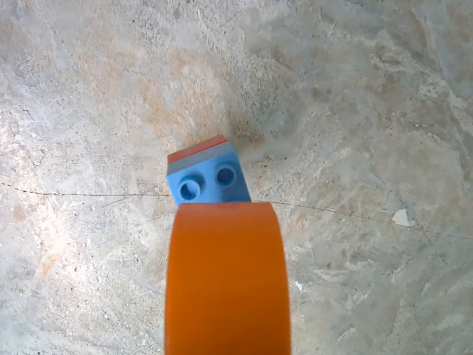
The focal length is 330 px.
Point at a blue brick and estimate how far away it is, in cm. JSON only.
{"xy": [199, 175], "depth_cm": 13.9}
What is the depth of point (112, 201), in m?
0.253
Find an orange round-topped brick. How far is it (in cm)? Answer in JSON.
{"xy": [228, 346], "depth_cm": 7.8}
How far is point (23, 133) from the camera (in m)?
0.228
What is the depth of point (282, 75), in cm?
25.1
